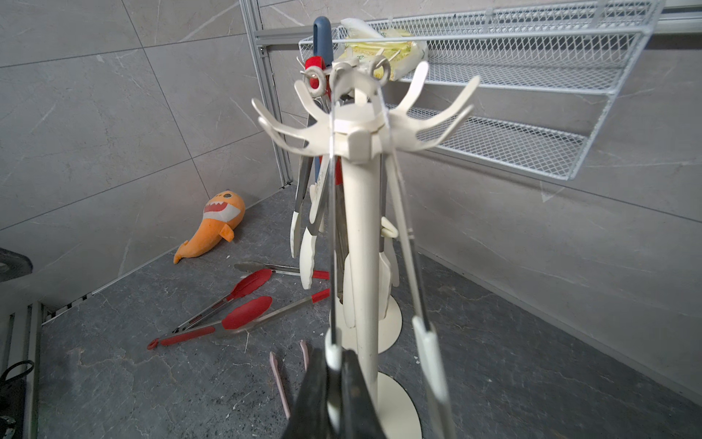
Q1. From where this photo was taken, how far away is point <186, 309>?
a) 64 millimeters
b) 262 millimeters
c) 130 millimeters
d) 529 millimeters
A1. d)

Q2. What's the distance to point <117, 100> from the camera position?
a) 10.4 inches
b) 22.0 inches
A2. b)

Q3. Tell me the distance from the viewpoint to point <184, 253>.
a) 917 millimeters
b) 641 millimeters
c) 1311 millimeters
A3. b)

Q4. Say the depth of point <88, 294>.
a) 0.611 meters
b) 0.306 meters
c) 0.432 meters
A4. a)

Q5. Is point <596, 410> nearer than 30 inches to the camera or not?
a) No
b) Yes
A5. b)

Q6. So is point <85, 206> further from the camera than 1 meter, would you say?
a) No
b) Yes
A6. a)

